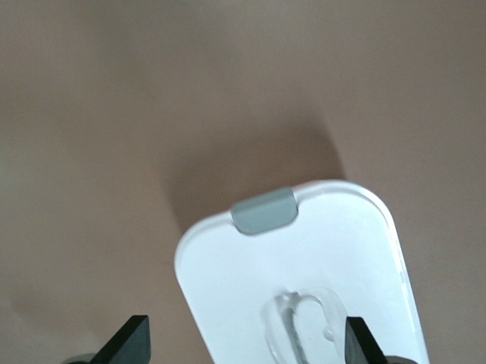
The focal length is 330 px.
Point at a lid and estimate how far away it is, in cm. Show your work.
Pixel: (274, 270)
Opposite edges: (201, 334), (405, 266)
Apparent span = sqrt((405 - 201)^2 + (334 - 266)^2) = 215 px
Actual span: about 23.6 cm
Depth = focal length * actual span / apparent span = 330 * 23.6 / 215 = 36.2 cm
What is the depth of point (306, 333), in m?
0.37
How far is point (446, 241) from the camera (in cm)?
48.7
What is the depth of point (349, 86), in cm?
43.7
